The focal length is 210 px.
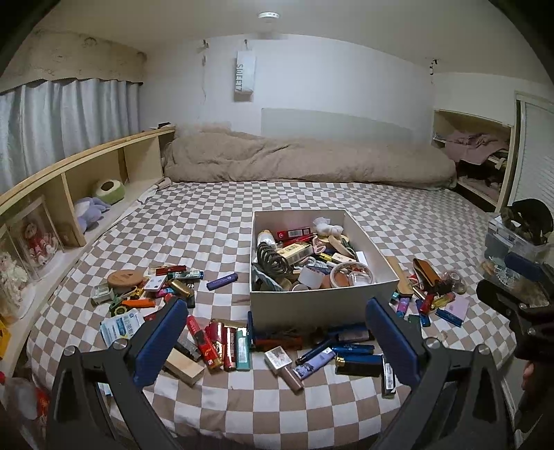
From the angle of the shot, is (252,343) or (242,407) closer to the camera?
(242,407)

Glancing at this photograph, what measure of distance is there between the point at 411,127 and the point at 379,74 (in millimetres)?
492

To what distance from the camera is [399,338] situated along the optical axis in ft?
0.243

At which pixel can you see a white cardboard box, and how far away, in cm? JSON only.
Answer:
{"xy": [322, 305], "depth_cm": 33.1}

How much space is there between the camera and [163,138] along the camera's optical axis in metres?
1.062

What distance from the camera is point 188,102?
3.700 ft

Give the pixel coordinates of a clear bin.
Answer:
(498, 247)

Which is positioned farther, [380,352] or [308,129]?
[308,129]

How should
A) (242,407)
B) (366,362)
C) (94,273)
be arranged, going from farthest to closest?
(94,273)
(366,362)
(242,407)

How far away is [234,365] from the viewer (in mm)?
294

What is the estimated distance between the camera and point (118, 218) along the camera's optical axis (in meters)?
0.662

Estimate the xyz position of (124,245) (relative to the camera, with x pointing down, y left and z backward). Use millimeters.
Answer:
(26, 469, -544)

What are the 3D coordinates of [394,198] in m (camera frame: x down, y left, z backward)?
(-0.206, -0.629, -0.981)

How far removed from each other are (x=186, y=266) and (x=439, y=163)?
155.3cm

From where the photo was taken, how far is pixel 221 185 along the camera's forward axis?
106.7 centimetres

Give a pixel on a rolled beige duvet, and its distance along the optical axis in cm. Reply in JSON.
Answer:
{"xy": [304, 163], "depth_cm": 112.3}

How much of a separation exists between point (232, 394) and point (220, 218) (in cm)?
60.5

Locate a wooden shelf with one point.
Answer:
(69, 194)

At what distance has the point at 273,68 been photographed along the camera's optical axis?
41.41 inches

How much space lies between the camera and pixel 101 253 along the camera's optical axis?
0.491 metres

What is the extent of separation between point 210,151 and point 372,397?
1.198 m
